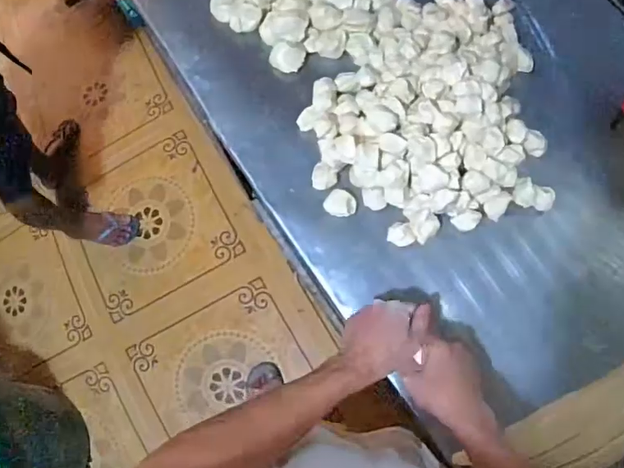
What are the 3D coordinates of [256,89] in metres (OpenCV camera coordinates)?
(-0.092, -0.238, 0.806)

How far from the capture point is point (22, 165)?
123.1 cm

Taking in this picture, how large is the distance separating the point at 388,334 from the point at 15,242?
1.570 m

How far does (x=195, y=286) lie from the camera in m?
1.540

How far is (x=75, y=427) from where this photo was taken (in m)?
1.334

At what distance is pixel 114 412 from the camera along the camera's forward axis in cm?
146.0

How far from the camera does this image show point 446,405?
533 mm

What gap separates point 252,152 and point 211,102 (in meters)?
0.123

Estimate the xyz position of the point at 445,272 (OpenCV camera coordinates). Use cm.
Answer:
(18.7, 5.6, 69.2)

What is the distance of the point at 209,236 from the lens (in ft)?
5.131

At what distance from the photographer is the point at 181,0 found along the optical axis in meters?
0.853

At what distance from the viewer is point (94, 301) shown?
5.081ft

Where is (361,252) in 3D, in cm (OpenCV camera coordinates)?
(6.9, 2.7, 70.8)

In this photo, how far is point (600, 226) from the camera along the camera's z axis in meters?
0.688
